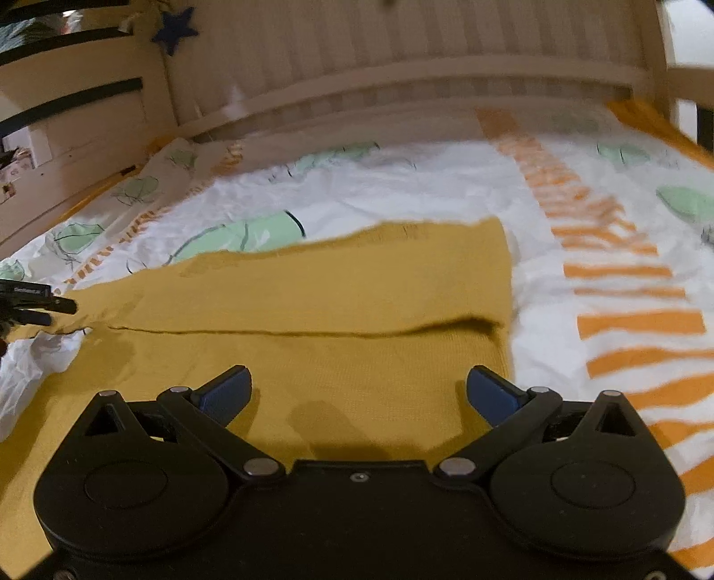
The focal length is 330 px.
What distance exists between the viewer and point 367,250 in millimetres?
274

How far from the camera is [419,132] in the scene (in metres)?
0.733

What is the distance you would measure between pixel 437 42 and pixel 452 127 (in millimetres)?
355

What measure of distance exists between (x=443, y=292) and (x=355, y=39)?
3.314 ft

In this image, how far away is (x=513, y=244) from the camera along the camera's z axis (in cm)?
24.5

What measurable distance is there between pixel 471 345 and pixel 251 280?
0.196 metres

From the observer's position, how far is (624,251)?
0.195 m

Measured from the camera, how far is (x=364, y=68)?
0.852m

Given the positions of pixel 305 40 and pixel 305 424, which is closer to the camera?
pixel 305 424

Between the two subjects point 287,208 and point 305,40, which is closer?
point 287,208

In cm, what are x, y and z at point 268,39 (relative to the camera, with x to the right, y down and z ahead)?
(-32.1, -87.2, 87.2)

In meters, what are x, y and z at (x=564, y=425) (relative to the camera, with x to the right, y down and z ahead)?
(0.057, 0.038, 0.075)

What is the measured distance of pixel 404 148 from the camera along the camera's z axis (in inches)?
25.45

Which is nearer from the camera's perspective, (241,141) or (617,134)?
(617,134)

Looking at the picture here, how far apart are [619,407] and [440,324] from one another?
11.9 centimetres

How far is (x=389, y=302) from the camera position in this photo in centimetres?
20.7

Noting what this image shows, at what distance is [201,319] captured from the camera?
242mm

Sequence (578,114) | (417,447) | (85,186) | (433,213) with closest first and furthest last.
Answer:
(417,447) → (433,213) → (578,114) → (85,186)

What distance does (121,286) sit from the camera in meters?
0.360

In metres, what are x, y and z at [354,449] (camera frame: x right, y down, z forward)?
(-0.003, 0.064, 0.125)

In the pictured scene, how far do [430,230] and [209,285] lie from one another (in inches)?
8.38

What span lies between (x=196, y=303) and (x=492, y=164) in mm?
408

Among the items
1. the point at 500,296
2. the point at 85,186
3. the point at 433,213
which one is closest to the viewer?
the point at 500,296
